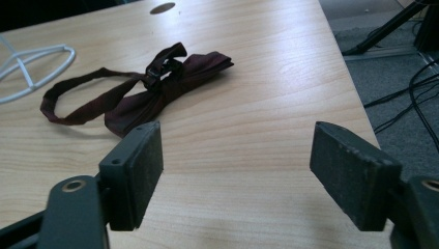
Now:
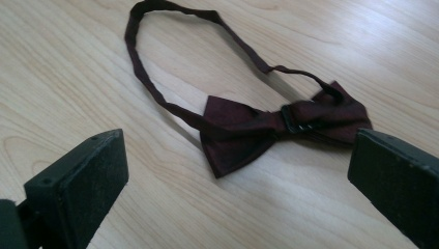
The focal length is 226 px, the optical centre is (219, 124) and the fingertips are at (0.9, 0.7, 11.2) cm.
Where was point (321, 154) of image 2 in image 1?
[205, 91]
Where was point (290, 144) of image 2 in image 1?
[180, 99]
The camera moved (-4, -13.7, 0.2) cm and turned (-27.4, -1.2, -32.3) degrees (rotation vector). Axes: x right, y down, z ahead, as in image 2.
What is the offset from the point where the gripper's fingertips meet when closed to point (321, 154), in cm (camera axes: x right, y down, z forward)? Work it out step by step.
Match in image 1: (205, 91)
Lens distortion: small
Without the rotation = (205, 91) rotated by (27.4, 1.2, 32.3) degrees = (266, -33)
Shift in y = -33 − 154 = -187 px
Pixels from centre = -33 − 124 = -157 px
Depth = (focal length × move down − pixels from centre × move ahead) ÷ shift = (226 × (-13.7) − (-157) × 0.2) ÷ (-187) = (-3096.2 − (-31.4)) ÷ (-187) = -3064.8 ÷ (-187) = 16.4 cm
Right of the camera = (x − centre x) × depth ÷ focal length = (321 − 219) × 16.4 ÷ 226 = 7.4 cm
Down from the camera = (y − centre y) × depth ÷ focal length = (154 − 124) × 16.4 ÷ 226 = 2.2 cm
Offset = (right, down, depth) − fingertips = (7.4, 2.2, 16.4) − (0.9, 0.7, 11.2) = (6.5, 1.5, 5.2) cm
If I closed now, would that point be between the fingertips? no
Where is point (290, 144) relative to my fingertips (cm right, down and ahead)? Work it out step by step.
Match in image 1: (180, 99)
Lens distortion: small
Without the rotation = (180, 99) rotated by (27.4, 1.2, 32.3) degrees = (235, -41)
Shift in y = -41 − 144 = -185 px
Pixels from centre = -41 − 124 = -165 px
Depth = (focal length × move down − pixels from centre × move ahead) ÷ shift = (226 × (-13.7) − (-165) × 0.2) ÷ (-185) = (-3096.2 − (-33)) ÷ (-185) = -3063.2 ÷ (-185) = 16.6 cm
Right of the camera = (x − centre x) × depth ÷ focal length = (290 − 219) × 16.6 ÷ 226 = 5.2 cm
Down from the camera = (y − centre y) × depth ÷ focal length = (144 − 124) × 16.6 ÷ 226 = 1.5 cm
Offset = (right, down, depth) − fingertips = (5.2, 1.5, 16.6) − (0.9, 0.7, 11.2) = (4.3, 0.8, 5.4) cm
If I closed now, would that point be between the fingertips? no
